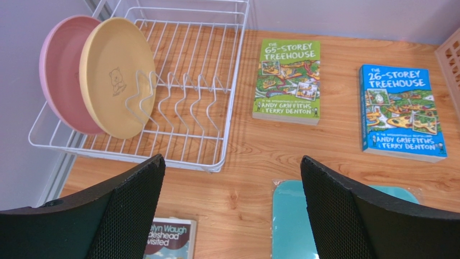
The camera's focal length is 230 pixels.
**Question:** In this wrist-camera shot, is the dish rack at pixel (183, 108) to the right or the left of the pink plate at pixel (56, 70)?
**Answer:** right

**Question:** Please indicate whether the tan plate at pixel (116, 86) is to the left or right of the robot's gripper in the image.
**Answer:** left

